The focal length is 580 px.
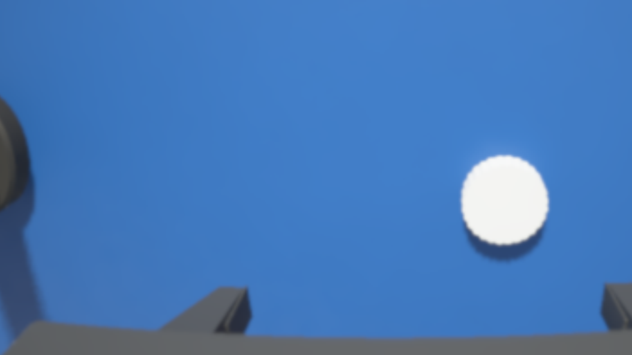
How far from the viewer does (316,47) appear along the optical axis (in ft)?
1.01

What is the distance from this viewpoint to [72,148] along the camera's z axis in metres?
0.36

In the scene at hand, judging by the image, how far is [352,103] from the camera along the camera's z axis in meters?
0.31

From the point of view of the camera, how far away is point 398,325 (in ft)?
1.17

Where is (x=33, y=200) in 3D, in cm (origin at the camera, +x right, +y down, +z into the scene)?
(-20.5, 1.5, 38.6)

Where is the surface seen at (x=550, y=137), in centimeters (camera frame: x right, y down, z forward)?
(12.6, -2.2, 29.5)

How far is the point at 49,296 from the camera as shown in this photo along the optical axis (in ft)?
1.36

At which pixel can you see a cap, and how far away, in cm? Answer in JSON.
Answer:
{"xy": [505, 200], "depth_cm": 29.9}

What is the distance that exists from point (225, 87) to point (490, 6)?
0.15m

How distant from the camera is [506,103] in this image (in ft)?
0.97

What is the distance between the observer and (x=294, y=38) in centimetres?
30.8

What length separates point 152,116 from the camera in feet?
1.12
